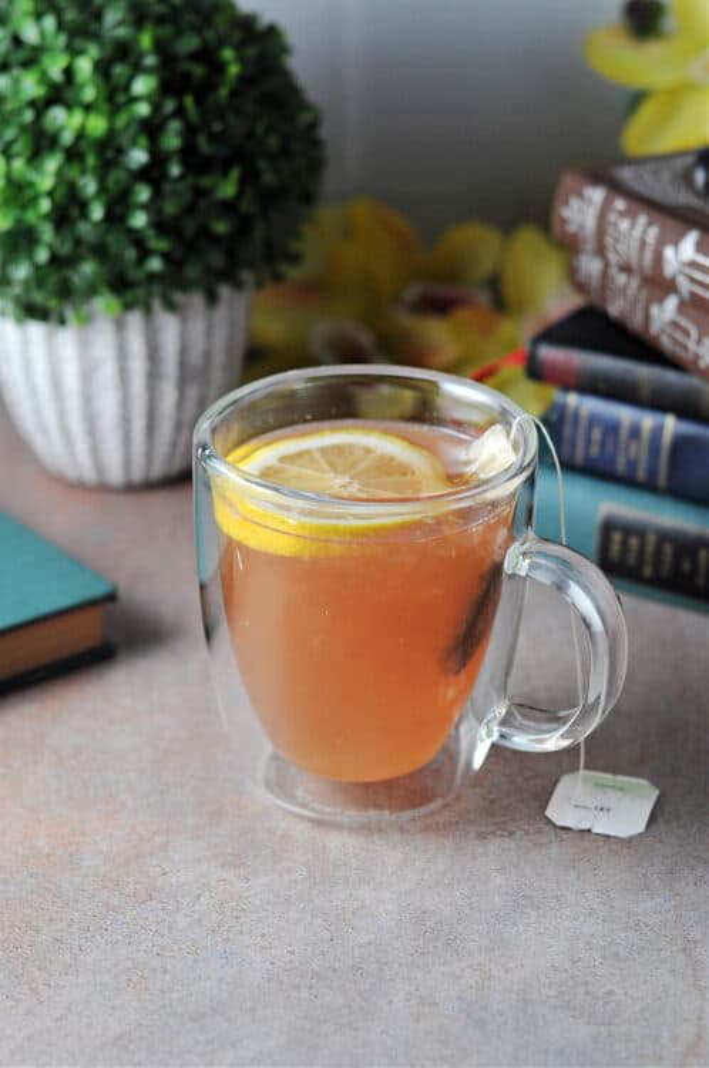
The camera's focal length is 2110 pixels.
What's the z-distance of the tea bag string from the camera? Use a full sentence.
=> Seen from the camera, the tea bag string lies at a depth of 0.567 m.
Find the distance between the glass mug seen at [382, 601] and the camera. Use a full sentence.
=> Measured from the camera, the glass mug seen at [382, 601] is 0.530 m away.
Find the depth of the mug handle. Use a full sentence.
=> The mug handle lies at roughly 0.532 m from the camera.
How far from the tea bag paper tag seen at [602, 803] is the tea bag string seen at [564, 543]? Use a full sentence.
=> The estimated distance from the tea bag paper tag seen at [602, 803] to the tea bag string seen at [564, 543] is 0.070 m.
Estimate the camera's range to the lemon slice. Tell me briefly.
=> The lemon slice is at a depth of 0.546 m.
